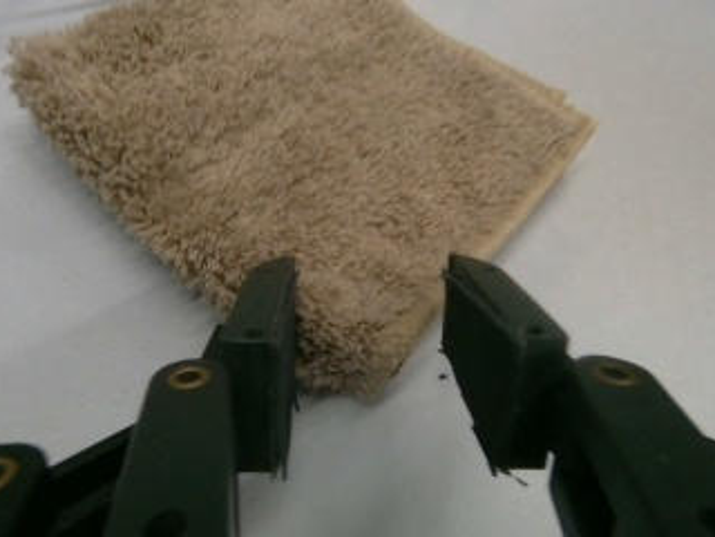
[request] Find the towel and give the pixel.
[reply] 296,146
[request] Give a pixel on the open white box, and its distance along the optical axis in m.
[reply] no open white box in view
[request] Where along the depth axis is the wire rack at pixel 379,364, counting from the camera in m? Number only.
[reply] wire rack not visible
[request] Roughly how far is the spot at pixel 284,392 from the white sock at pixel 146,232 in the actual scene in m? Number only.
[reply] not found
